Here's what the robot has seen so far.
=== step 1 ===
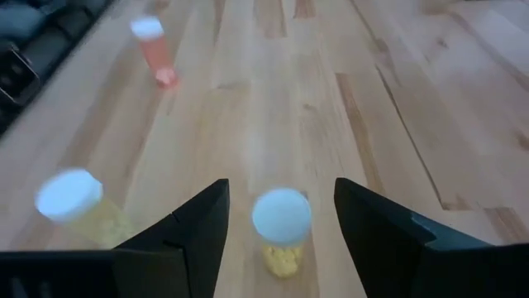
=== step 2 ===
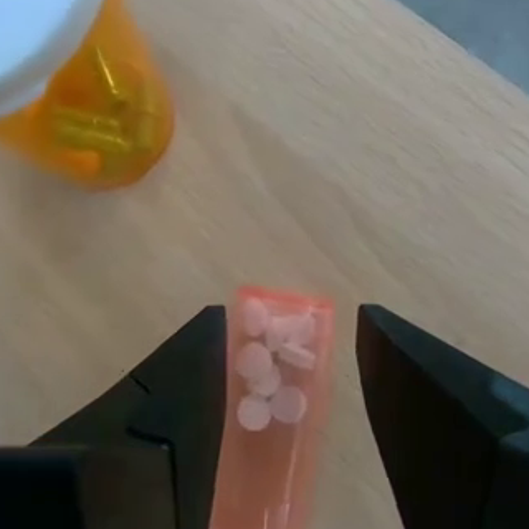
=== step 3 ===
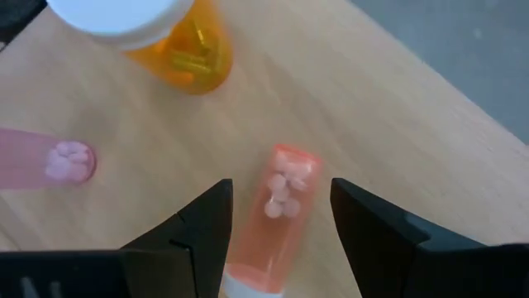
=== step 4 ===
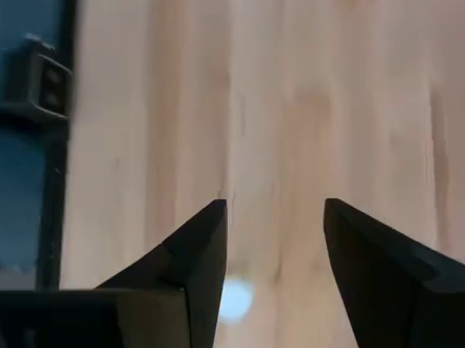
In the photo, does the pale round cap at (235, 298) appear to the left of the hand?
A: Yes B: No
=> A: Yes
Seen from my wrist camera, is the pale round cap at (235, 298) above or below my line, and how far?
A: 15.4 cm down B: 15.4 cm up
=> A: 15.4 cm down
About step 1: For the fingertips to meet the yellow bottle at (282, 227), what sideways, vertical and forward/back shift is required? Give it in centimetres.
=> 0.2 cm to the left, then 1.6 cm down, then 0.2 cm back
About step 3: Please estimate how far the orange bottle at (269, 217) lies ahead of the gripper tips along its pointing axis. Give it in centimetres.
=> 1.1 cm
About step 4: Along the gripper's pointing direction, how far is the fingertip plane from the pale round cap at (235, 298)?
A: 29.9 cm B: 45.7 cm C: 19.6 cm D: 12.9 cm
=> D: 12.9 cm
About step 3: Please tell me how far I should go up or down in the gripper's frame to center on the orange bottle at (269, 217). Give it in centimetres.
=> 2.0 cm down
